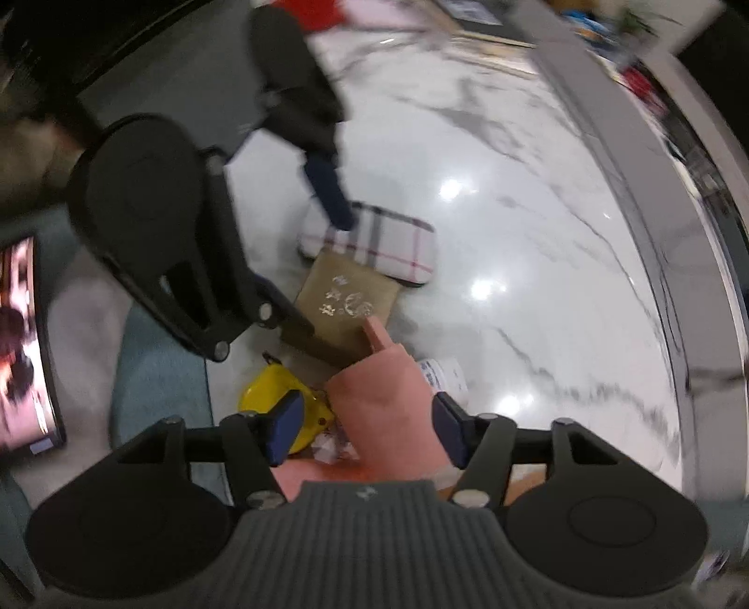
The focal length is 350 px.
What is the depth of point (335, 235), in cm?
25.0
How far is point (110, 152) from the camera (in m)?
0.067
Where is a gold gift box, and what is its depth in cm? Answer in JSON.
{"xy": [347, 300], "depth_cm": 21.3}
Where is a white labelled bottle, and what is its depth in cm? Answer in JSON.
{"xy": [445, 375], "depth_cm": 23.6}
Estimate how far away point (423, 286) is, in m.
0.285
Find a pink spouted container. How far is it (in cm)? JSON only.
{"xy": [379, 398], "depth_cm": 17.5}
